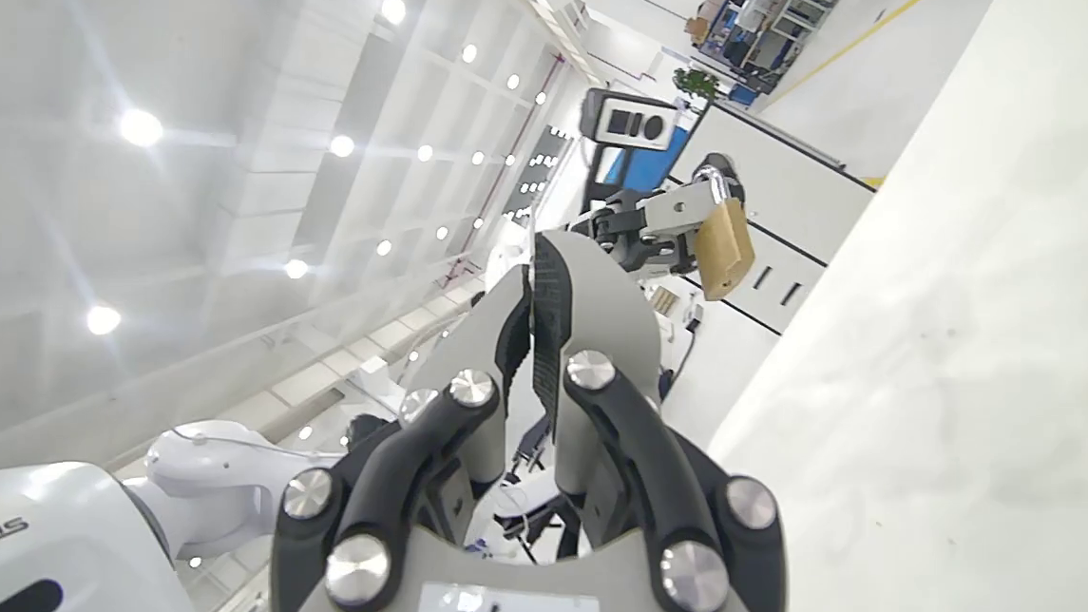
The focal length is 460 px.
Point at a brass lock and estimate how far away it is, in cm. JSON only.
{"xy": [725, 256], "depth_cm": 21.3}
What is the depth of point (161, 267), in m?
3.29
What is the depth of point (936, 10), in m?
2.67
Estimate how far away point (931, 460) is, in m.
0.25
